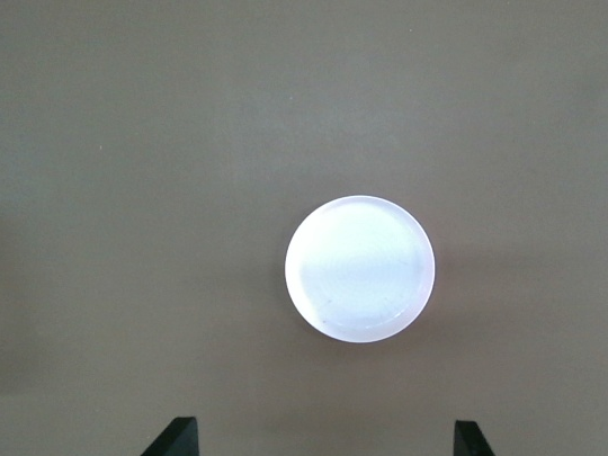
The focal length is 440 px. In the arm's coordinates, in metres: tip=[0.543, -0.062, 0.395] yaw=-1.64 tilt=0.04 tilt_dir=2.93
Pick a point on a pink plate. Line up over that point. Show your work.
Pink plate: at (359, 270)
Where the gripper would land: (348, 270)
Gap right in the picture ≈ 0.014 m
Gap up in the picture ≈ 0.000 m
Picture right, in the arm's axes = (cos(yaw), sin(yaw)) = (cos(-1.64), sin(-1.64)) = (-0.069, -0.998)
Picture up, in the arm's axes = (-sin(yaw), cos(yaw)) = (0.998, -0.069)
Move = gap right × picture right + gap up × picture up = 0.014 × (-0.069, -0.998) + 0.000 × (0.998, -0.069) = (-0.001, -0.014) m
Target = tip + move = (0.543, -0.062) + (-0.001, -0.014) = (0.542, -0.076) m
Length of the move = √((-0.001)² + (-0.014)²) = 0.014 m
Already lined up (within 0.02 m)? 0.014 < 0.02, so yes
